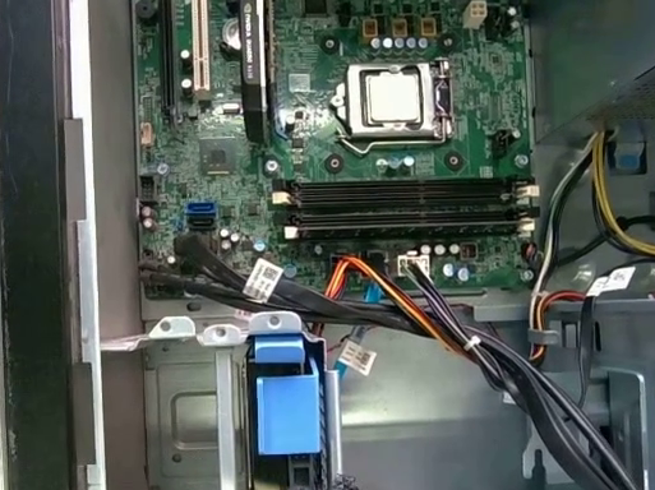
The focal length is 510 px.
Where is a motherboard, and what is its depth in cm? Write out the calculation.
Pixel: (316, 130)
Edges: (139, 144), (529, 144)
Span in pixels = 529 - 139 = 390 px
Actual span ≈ 24.2 cm
Distance = focal length × actual span / span in pixels = 510 × 24.2 / 390 = 31.6 cm
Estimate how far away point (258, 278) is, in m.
0.24
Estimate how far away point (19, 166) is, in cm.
14.9
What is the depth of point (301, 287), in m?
0.24
